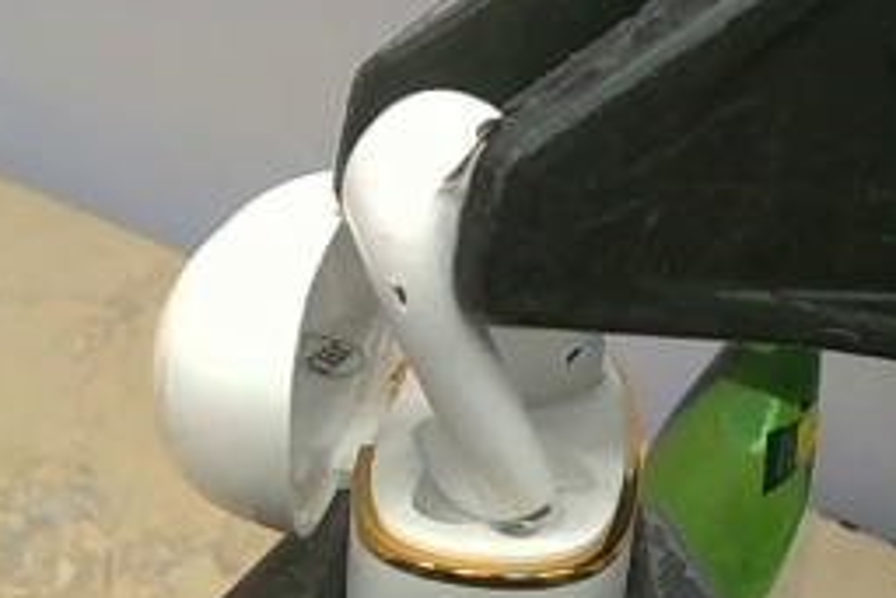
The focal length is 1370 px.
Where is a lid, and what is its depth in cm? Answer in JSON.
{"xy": [278, 354], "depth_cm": 9.7}
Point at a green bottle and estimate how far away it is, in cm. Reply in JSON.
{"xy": [729, 459], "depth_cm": 51.7}
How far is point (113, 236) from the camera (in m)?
0.74
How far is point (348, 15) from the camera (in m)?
0.72
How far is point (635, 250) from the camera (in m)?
0.10
